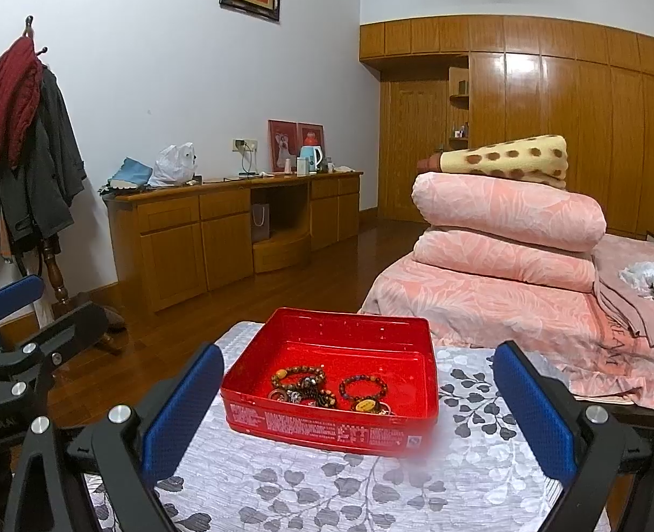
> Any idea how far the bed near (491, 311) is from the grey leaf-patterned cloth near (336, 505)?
0.682 m
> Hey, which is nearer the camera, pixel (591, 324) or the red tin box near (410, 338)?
The red tin box near (410, 338)
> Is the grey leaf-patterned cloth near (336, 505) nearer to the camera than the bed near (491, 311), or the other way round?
The grey leaf-patterned cloth
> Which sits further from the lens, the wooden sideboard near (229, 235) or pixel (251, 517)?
The wooden sideboard near (229, 235)
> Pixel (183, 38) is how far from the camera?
1.686 m
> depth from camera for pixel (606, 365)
0.599 m
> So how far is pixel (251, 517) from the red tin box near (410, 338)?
0.365 m
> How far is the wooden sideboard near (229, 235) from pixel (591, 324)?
1.806 m
